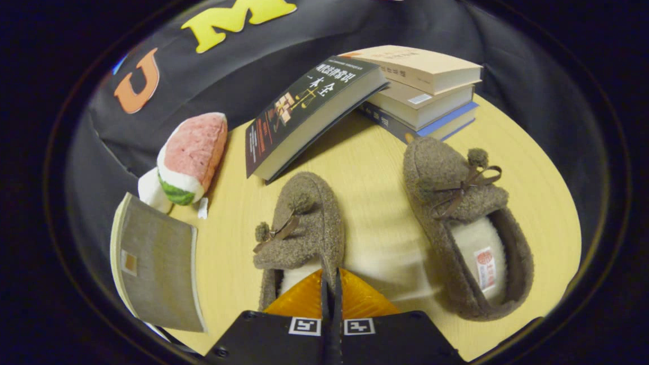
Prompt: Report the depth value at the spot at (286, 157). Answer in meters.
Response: roughly 0.273 meters

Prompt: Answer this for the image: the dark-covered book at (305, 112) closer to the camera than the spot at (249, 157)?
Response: yes

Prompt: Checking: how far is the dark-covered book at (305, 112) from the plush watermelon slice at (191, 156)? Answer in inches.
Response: roughly 10.2 inches

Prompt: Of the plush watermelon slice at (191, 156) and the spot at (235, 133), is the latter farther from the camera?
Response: yes

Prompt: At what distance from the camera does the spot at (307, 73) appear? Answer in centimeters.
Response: roughly 31.0 centimeters

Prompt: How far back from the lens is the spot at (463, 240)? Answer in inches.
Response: roughly 5.4 inches

